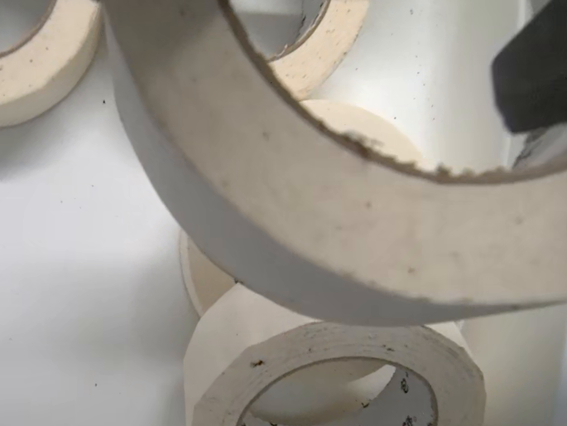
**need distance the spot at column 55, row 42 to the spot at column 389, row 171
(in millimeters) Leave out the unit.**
184

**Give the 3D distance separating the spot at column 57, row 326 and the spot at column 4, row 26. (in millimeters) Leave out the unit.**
138

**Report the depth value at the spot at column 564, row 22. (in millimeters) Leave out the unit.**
121

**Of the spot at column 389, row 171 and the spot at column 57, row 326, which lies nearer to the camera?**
spot at column 389, row 171

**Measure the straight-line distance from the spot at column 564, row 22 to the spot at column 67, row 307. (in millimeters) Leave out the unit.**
220

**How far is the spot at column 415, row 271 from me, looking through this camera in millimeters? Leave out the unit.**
99

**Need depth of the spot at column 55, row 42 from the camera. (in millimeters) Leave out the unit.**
231

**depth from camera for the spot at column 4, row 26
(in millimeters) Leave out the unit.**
255

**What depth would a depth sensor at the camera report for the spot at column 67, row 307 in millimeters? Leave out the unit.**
257

